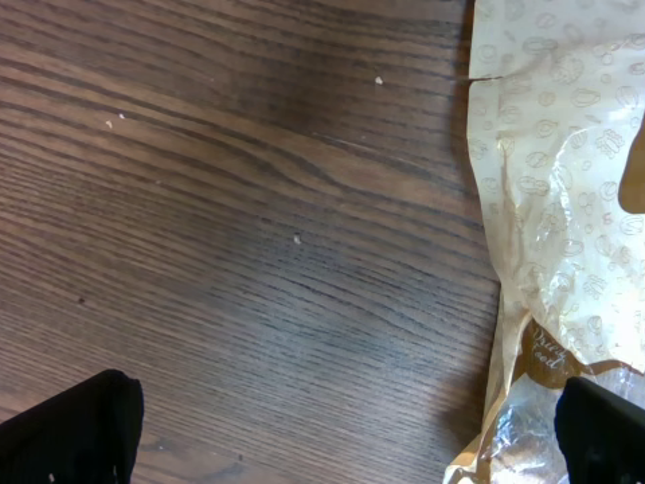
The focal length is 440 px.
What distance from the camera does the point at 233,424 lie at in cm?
20.5

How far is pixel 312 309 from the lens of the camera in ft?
0.572

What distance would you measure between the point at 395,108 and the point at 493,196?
0.043 m

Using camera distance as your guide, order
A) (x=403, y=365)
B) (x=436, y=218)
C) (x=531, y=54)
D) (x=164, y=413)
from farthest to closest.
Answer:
1. (x=164, y=413)
2. (x=403, y=365)
3. (x=436, y=218)
4. (x=531, y=54)

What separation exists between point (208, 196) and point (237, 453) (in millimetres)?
128

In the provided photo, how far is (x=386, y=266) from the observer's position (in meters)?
0.161

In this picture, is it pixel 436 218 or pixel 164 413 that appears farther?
pixel 164 413

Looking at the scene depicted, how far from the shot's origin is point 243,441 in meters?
0.208

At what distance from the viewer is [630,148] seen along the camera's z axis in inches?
4.31

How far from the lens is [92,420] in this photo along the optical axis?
8.3cm

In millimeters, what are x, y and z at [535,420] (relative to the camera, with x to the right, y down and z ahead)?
(75, 62, 148)

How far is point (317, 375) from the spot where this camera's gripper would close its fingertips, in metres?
0.093

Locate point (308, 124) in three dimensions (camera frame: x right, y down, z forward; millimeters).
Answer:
(-5, -40, 148)

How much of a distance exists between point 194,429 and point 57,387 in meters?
0.071

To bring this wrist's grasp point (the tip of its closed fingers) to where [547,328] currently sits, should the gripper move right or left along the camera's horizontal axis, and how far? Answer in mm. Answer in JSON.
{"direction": "right", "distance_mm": 64}

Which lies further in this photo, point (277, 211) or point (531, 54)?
point (277, 211)

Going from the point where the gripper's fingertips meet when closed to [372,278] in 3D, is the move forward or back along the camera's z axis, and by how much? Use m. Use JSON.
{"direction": "forward", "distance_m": 0.069}

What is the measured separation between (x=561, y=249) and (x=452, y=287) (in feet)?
0.151

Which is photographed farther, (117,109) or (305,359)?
(305,359)

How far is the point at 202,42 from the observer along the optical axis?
0.146 meters

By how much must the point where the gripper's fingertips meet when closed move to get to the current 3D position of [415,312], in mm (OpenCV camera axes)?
(32, -7, 71)

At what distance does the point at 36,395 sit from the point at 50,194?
0.111 meters

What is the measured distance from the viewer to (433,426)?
0.604 ft

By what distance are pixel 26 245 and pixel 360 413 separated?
0.525ft

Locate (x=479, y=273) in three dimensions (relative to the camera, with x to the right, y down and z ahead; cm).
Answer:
(5.7, 1.1, 15.6)

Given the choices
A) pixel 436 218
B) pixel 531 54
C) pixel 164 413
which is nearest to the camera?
pixel 531 54

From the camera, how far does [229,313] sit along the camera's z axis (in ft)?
0.599
